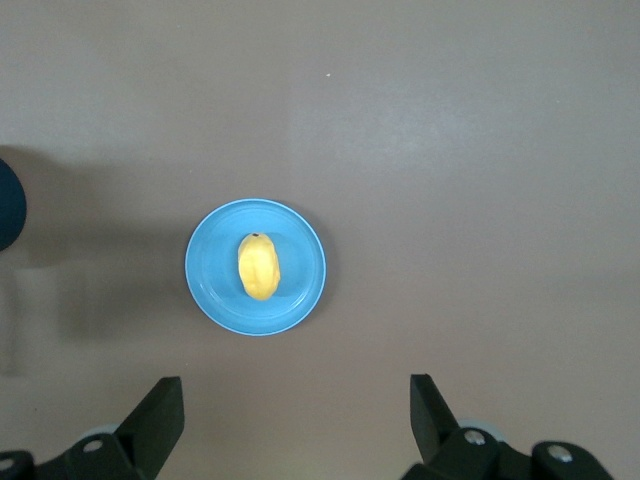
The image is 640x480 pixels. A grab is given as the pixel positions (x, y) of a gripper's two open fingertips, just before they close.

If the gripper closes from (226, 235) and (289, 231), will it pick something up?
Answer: No

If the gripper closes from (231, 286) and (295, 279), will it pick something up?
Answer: Yes

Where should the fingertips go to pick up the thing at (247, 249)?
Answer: [[235, 267], [286, 264]]

